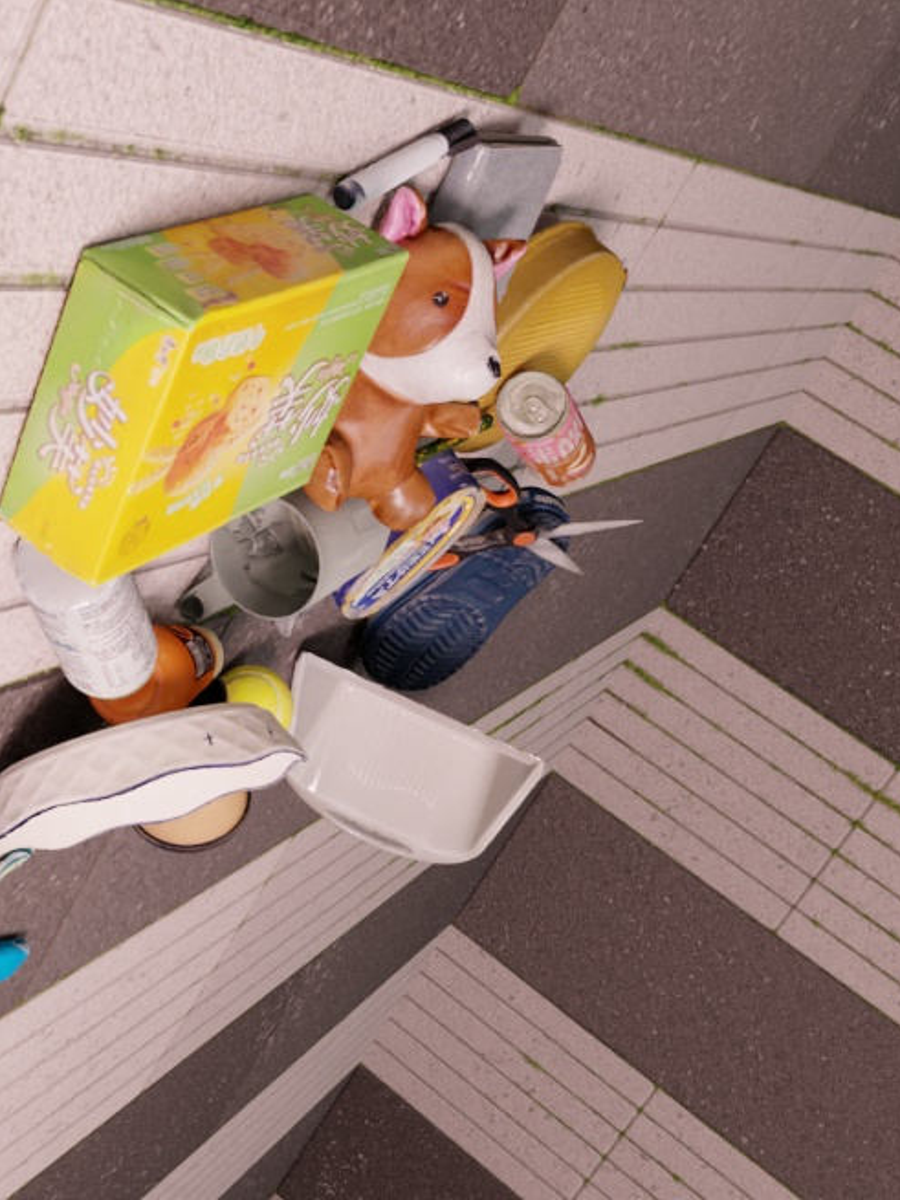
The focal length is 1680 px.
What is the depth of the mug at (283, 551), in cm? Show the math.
Edge pixels: (185, 621), (361, 501)
True size across the line of sight ≈ 14.2 cm
Size in pixels = √((361 - 185)² + (621 - 501)²) = 213 px
Distance = focal length × true size / size in pixels = 1680 × 14.2 / 213 = 112.0 cm
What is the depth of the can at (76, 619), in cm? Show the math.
Edge pixels: (20, 538), (96, 698)
True size across the line of sight ≈ 9.8 cm
Size in pixels = √((96 - 20)² + (698 - 538)²) = 177 px
Distance = focal length × true size / size in pixels = 1680 × 9.8 / 177 = 93.0 cm
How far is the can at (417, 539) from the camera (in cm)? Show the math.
Edge pixels: (457, 456), (349, 619)
True size across the line of sight ≈ 14.8 cm
Size in pixels = √((457 - 349)² + (619 - 456)²) = 196 px
Distance = focal length × true size / size in pixels = 1680 × 14.8 / 196 = 126.9 cm
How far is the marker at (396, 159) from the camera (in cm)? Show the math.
Edge pixels: (333, 202), (474, 123)
True size across the line of sight ≈ 9.3 cm
Size in pixels = √((474 - 333)² + (202 - 123)²) = 162 px
Distance = focal length × true size / size in pixels = 1680 × 9.3 / 162 = 96.4 cm
